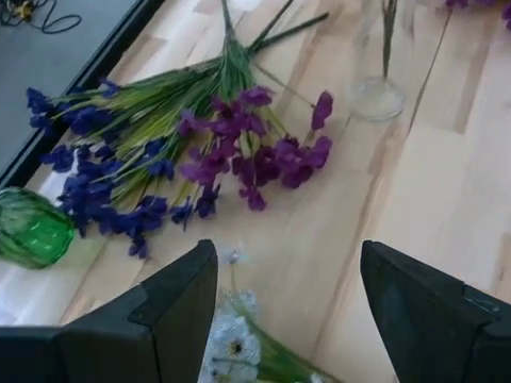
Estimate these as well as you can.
Operator: To bring the green vase @ (23, 229) horizontally closer to the blossom @ (324, 105), is moving it rightward in the image the wrong way?
Robot: no
Operator: Which side of the blossom @ (324, 105) needs a block so the green vase @ (23, 229) can't slide sideways into it, left or right, from the camera's view?
Robot: left
